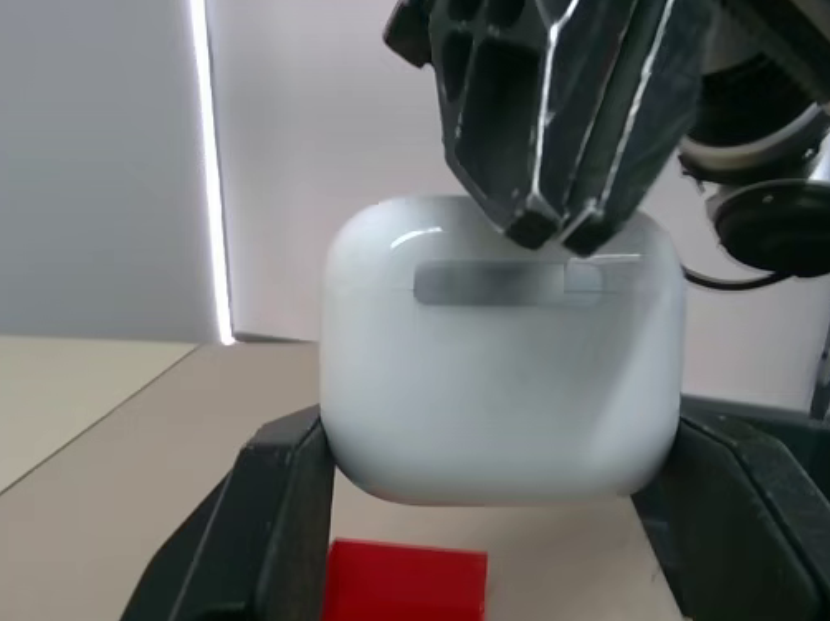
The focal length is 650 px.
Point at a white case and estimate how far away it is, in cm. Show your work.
Position in the image: (500, 374)
Edge pixels: (321, 350), (682, 350)
Apparent size = 682 - 321 = 361 px
True size: about 4.8 cm
Depth = focal length * true size / apparent size = 650 * 4.8 / 361 = 8.6 cm
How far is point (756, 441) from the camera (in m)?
0.078
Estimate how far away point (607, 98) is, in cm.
6.7
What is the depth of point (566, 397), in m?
0.083
